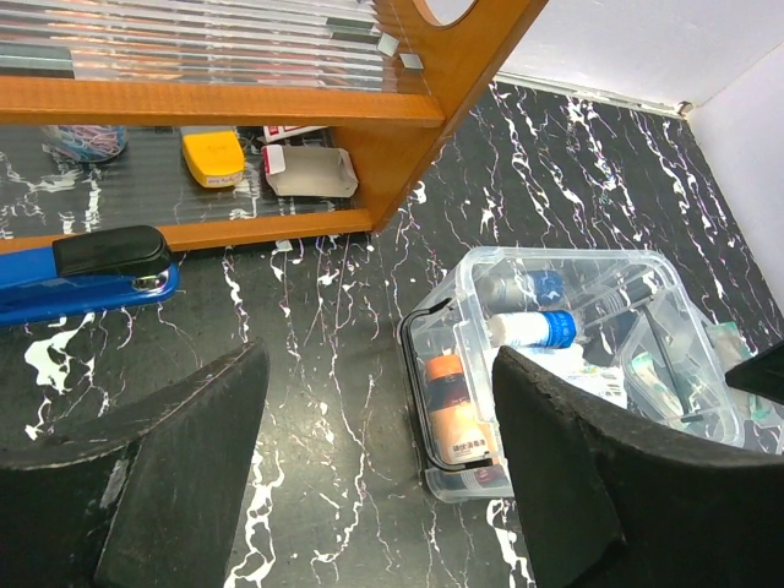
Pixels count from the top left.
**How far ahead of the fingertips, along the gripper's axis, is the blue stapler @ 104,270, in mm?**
Roughly 123 mm.

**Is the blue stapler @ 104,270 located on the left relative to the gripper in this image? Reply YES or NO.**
YES.

